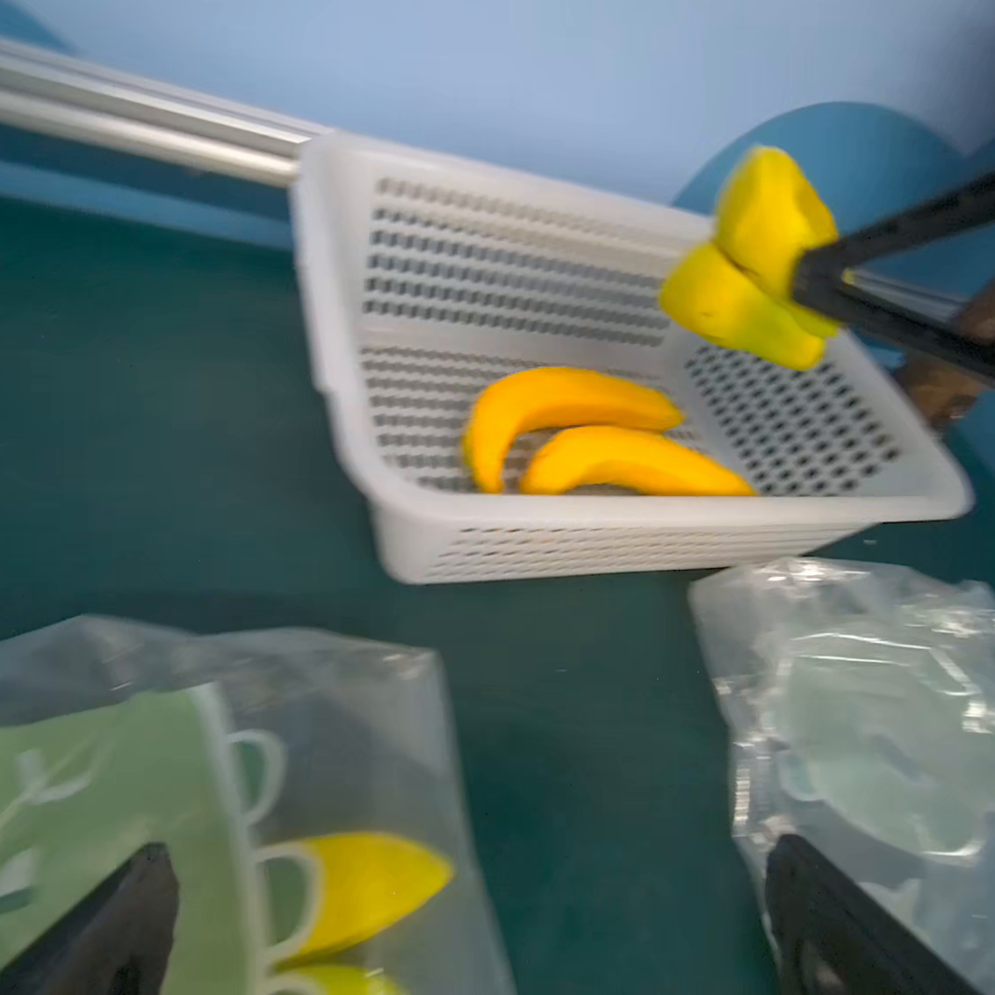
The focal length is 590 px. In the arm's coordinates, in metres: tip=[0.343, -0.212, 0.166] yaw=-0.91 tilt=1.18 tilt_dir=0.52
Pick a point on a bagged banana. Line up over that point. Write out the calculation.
Bagged banana: at (369, 890)
Spot straight below the gripper: (360, 917)
Error right in the image ≈ 0.003 m
Error up in the image ≈ 0.007 m
Image right, in the arm's axes = (cos(yaw), sin(yaw)) = (cos(-0.91), sin(-0.91)) = (0.614, -0.790)
Image up, in the arm's axes = (-sin(yaw), cos(yaw)) = (0.790, 0.614)
Move = error right × image right + error up × image up = 0.003 × (0.614, -0.790) + 0.007 × (0.790, 0.614) = (0.007, 0.002) m
Target = tip + move = (0.343, -0.212) + (0.007, 0.002) = (0.350, -0.210) m
Length of the move = √(0.007² + 0.002²) = 0.007 m
Lined up before moving (within 0.02 m)? 0.007 < 0.02, so yes
